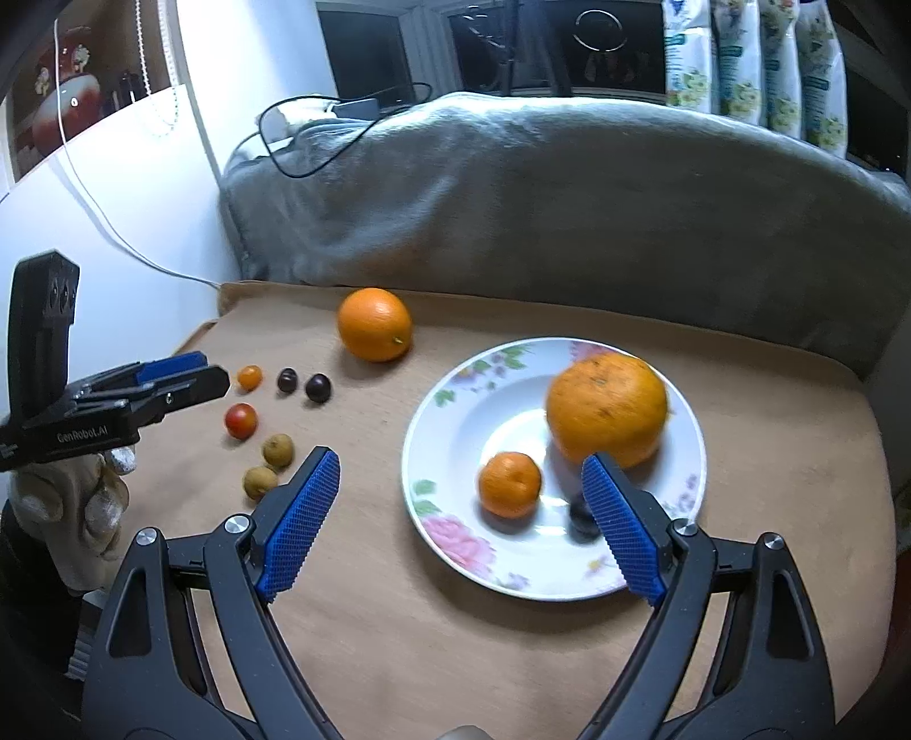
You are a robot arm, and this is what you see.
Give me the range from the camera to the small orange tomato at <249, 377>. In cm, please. 32.1 cm
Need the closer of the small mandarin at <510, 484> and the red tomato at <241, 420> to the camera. The small mandarin
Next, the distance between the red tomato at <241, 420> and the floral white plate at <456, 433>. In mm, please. 200 mm
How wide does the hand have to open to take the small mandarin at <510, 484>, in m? 0.035 m
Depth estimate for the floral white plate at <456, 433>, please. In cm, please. 22.7 cm
